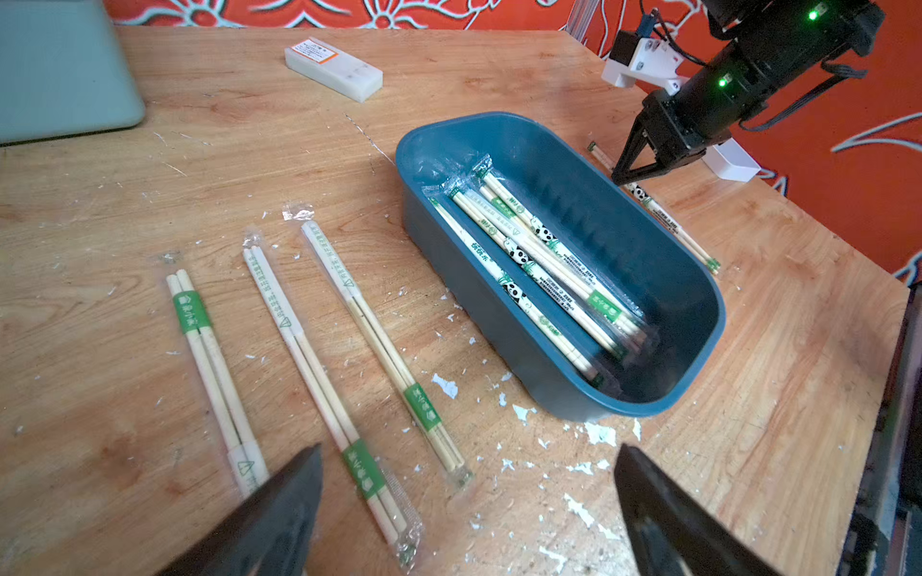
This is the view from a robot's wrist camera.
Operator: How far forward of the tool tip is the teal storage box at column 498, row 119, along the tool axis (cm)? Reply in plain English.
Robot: The forward distance from the fingertips along the tool axis to the teal storage box is 26.8 centimeters.
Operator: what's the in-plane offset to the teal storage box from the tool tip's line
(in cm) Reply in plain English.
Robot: Relative to where the gripper currently aims, the teal storage box lies 3.1 centimeters right and 7.7 centimeters up.
